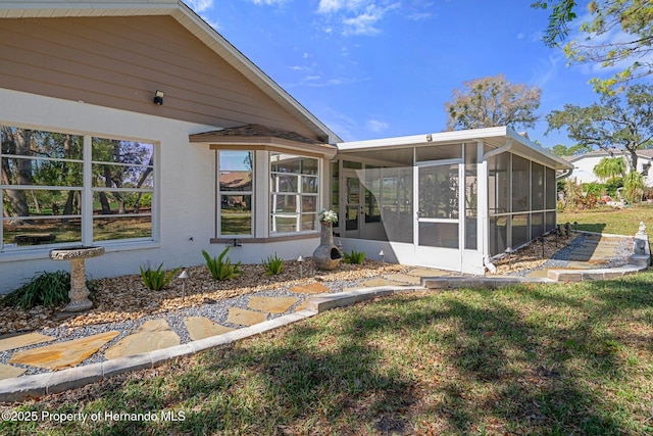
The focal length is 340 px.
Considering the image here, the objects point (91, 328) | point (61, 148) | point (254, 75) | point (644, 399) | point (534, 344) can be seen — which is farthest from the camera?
point (254, 75)

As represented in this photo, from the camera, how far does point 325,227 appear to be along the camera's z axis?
6789mm

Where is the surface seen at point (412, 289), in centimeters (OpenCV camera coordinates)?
(126, 104, 496)

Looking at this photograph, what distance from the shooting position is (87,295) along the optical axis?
4.25 m

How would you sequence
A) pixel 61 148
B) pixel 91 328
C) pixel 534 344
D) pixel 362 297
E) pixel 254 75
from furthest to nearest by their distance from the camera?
pixel 254 75, pixel 61 148, pixel 362 297, pixel 91 328, pixel 534 344

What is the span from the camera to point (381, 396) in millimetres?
2332

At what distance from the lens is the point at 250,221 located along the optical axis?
23.8 ft

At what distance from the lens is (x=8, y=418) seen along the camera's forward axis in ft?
7.02

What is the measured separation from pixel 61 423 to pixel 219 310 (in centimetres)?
221

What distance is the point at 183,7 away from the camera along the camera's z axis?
20.9ft

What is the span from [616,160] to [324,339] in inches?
1523

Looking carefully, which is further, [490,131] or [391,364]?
[490,131]

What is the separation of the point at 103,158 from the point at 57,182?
0.78 meters

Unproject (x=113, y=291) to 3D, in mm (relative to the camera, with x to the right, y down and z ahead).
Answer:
(-3124, 1079, 4977)

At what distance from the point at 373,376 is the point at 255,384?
0.88 meters

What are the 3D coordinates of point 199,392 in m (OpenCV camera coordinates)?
(-0.90, 1.23, 2.39)

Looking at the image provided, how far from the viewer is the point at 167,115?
6465mm

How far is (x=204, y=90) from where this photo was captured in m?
7.06

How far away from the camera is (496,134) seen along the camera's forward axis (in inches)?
237

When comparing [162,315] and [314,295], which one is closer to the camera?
[162,315]

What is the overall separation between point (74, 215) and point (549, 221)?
539 inches

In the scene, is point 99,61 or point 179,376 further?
point 99,61

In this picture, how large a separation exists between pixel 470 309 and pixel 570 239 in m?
9.34
